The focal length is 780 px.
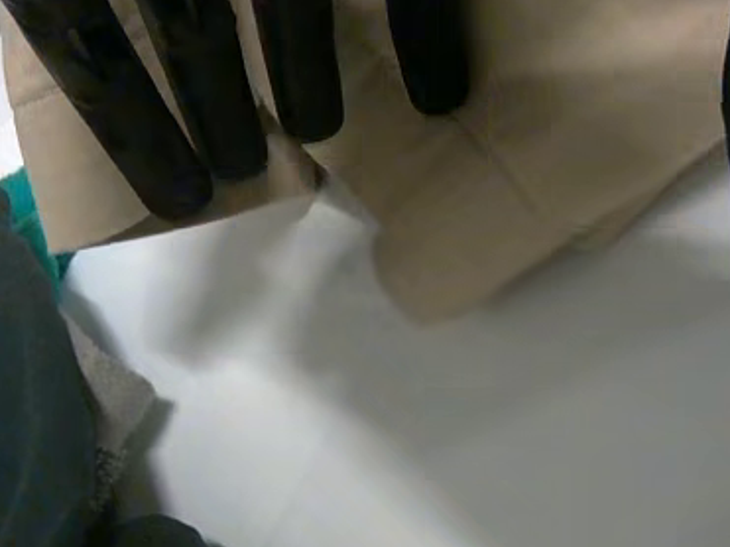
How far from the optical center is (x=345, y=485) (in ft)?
0.535

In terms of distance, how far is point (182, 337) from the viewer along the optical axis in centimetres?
23.4

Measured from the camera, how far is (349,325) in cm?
19.2

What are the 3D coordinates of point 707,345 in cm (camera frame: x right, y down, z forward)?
(6.1, 1.3, 13.3)

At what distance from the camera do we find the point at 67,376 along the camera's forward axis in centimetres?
19.1

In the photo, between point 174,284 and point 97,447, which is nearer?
point 97,447

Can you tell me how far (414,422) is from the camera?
162 millimetres

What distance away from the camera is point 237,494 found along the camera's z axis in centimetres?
18.0

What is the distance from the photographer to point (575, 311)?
15.1 cm

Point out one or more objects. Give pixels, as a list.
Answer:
- tan garment (583,87)

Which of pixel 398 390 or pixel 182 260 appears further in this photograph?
pixel 182 260

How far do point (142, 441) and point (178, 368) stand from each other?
0.075 ft

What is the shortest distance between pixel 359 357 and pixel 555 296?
0.167ft

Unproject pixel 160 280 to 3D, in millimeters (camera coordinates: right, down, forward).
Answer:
(-67, 3, 262)

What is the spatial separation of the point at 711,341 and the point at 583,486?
1.37 inches

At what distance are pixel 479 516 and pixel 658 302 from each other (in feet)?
0.174

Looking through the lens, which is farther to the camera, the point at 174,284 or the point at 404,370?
the point at 174,284

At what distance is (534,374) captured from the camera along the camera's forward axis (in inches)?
5.88
